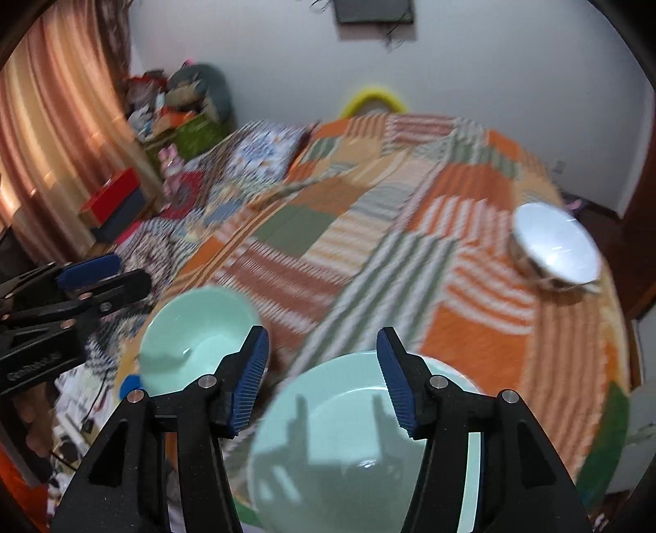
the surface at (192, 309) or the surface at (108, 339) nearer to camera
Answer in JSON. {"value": "surface at (192, 309)"}
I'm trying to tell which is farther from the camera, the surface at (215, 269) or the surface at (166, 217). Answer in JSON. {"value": "surface at (166, 217)"}
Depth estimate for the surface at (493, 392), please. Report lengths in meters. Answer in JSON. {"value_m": 0.163}
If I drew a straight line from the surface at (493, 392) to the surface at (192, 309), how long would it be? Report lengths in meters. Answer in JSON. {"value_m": 0.311}
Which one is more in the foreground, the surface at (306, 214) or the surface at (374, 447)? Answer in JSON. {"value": "surface at (374, 447)"}
